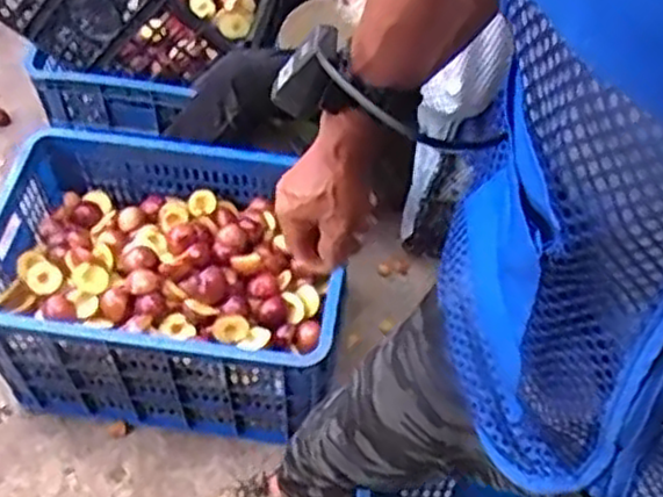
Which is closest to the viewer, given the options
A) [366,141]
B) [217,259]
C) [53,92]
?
[366,141]

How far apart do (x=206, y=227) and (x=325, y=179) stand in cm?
76.6

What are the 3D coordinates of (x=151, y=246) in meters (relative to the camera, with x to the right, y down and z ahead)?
(-0.294, -0.003, 1.373)

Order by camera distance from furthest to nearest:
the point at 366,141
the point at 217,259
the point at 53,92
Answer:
the point at 53,92
the point at 217,259
the point at 366,141

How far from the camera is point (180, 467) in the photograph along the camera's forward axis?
4.570 ft

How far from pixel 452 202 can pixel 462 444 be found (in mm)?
798

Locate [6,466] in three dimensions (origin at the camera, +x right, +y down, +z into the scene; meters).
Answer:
(-0.536, 0.359, 1.390)

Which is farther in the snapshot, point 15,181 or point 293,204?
point 15,181

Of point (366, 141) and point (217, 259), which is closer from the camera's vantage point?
point (366, 141)

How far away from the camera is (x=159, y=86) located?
60.89 inches

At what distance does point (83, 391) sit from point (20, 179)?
36.4cm

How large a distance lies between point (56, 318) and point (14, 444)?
30.4 cm

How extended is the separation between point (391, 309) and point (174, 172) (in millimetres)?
489

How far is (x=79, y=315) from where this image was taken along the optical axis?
128.2 cm

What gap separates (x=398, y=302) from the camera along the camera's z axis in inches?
63.40

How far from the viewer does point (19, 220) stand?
1.389 metres

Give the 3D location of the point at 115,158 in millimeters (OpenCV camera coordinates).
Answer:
(-376, -157, 1462)

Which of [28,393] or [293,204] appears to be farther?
[28,393]

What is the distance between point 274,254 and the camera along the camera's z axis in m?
1.359

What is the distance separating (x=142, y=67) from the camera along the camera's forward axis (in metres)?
1.555

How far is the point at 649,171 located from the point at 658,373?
0.332ft

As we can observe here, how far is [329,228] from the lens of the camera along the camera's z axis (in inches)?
26.79

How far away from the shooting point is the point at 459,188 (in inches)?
58.20
